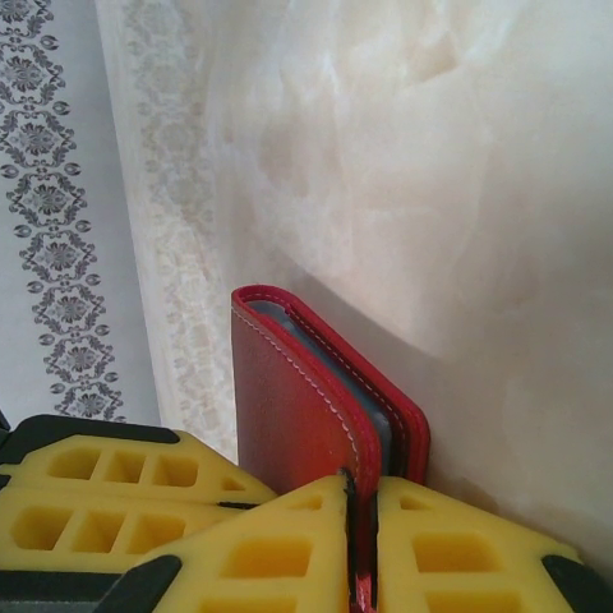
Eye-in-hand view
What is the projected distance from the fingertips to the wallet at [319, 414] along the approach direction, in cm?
1.2
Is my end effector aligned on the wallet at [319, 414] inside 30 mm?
yes
